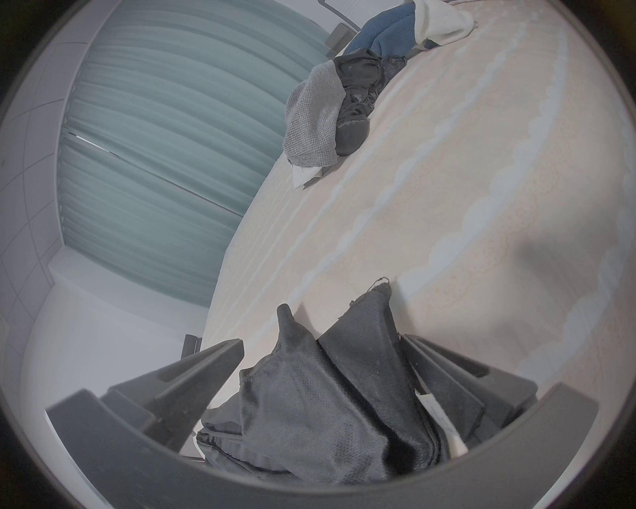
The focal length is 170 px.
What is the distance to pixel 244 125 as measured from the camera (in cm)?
109.6

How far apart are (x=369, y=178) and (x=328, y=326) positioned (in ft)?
0.496

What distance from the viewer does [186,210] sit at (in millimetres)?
1405

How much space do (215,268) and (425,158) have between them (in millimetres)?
2281

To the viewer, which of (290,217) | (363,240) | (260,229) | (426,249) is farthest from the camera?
(260,229)

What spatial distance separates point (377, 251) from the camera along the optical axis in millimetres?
129

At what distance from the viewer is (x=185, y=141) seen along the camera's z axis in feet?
3.357

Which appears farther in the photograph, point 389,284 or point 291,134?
point 291,134

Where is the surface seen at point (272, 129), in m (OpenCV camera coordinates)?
(-0.355, -1.001, 1.160)

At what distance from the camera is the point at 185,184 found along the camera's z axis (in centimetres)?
124.9

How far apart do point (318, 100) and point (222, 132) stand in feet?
4.554

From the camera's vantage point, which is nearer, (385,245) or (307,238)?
(385,245)

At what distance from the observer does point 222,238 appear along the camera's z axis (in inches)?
66.63

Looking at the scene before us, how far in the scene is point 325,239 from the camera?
19.3cm

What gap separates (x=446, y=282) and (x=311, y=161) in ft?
0.745

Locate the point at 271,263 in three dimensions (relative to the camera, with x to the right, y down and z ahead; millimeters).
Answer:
(-83, 16, 305)

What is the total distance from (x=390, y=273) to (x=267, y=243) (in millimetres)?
318

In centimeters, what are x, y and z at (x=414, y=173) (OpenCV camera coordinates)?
(8.0, -6.8, 12.3)

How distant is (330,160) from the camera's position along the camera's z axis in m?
0.220

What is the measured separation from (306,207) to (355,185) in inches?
4.22

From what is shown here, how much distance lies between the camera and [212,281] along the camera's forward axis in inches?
81.23

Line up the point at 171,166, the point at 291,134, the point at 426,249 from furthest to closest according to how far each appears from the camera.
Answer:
the point at 171,166, the point at 291,134, the point at 426,249

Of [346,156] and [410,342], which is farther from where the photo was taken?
[346,156]
